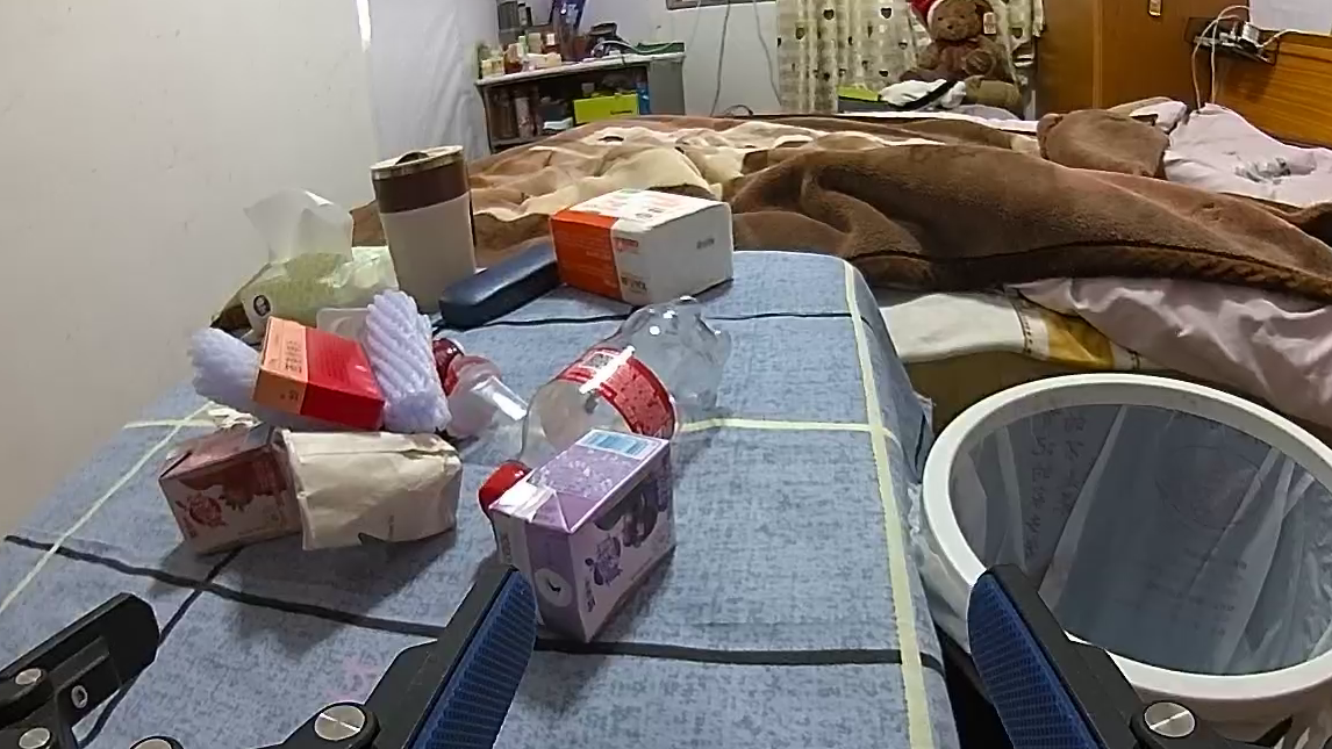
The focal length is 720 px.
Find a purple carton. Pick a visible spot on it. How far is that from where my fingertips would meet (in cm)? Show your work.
Where the fingertips would meet: at (748, 593), depth ≈ 12.9 cm
Purple carton: at (584, 528), depth ≈ 22.9 cm
Forward = object depth − fingertip depth = 22.9 − 12.9 = 10.0 cm
Right of the fingertips ≈ -5.3 cm
Down from the fingertips ≈ 0.7 cm
Distance = √(forward² + right² + down²) = √(10.0² + (-5.3)² + 0.7²) = 11.3 cm
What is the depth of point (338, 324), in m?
0.42
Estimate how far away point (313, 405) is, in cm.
26.2
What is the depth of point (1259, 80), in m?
1.43
